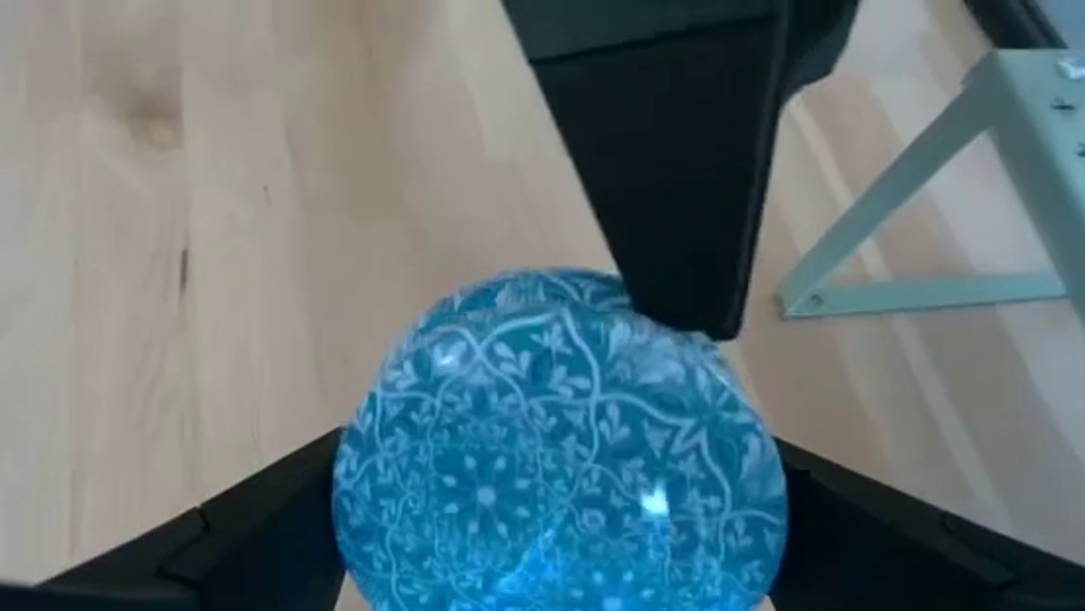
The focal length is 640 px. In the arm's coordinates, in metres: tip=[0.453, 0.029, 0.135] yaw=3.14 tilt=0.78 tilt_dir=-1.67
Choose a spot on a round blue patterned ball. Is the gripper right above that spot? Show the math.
Round blue patterned ball: at (555, 488)
Spot straight below the gripper: (556, 457)
Error right in the picture: about -0.005 m
Error up in the picture: about -0.010 m
Picture right, in the arm's axes = (cos(yaw), sin(yaw)) = (cos(3.14), sin(3.14)) = (-1.000, 0.002)
Picture up, in the arm's axes = (-sin(yaw), cos(yaw)) = (-0.002, -1.000)
Move = error right * picture right + error up * picture up = -0.005 * (-1.000, 0.002) + (-0.010) * (-0.002, -1.000) = (0.005, 0.010) m
Goal = tip + move = (0.453, 0.029) + (0.005, 0.010) = (0.458, 0.039) m
Distance to move = sqrt(0.005^2 + 0.010^2) = 0.011 m
Lined up (within 0.02 m)? 0.011 < 0.02, so yes
